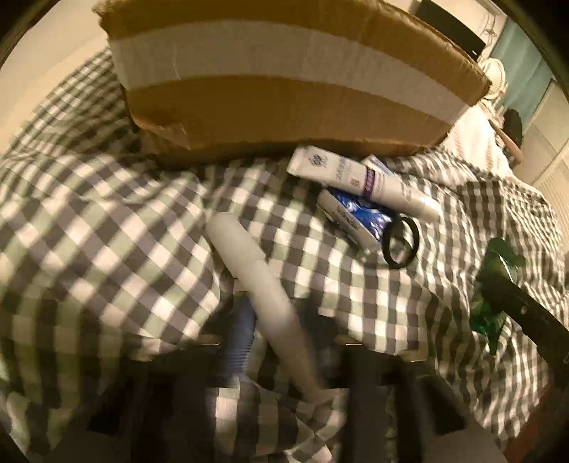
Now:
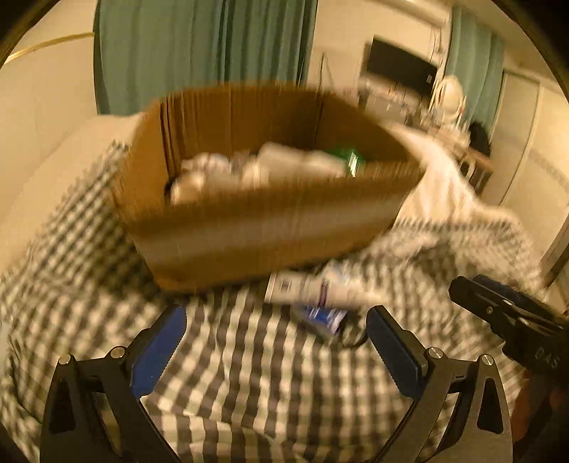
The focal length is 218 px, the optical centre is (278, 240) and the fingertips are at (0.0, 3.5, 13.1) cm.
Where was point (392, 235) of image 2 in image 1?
[438, 156]
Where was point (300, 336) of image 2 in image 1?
[330, 237]
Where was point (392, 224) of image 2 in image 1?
[441, 141]
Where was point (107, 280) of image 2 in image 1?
[79, 144]
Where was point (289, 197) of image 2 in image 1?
[353, 11]
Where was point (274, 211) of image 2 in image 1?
[331, 22]
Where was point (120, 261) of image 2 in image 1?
[102, 125]
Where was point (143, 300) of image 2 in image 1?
[117, 164]
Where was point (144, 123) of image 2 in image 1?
out of view
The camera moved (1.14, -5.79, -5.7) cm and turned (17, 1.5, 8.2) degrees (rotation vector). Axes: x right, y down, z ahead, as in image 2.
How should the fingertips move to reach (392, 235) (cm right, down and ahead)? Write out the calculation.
In image 1: (438, 156)
Lens distortion: too large to triangulate
Depth ≈ 28.6 cm
Right of the camera ≈ 16.6 cm
Down from the camera ≈ -0.6 cm
From the fingertips = (right, down, depth) - fingertips = (16.6, -0.6, 28.6) - (0.0, 3.5, 13.1) = (16.6, -4.1, 15.5) cm
Between the fingers? no
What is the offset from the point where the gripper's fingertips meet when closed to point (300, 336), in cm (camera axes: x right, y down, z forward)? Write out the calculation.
In image 1: (330, 237)
Lens distortion: too large to triangulate
Depth ≈ 19.6 cm
Right of the camera ≈ 2.2 cm
Down from the camera ≈ 9.3 cm
From the fingertips = (right, down, depth) - fingertips = (2.2, 9.3, 19.6) - (0.0, 3.5, 13.1) = (2.2, 5.8, 6.5) cm
Between the fingers? no
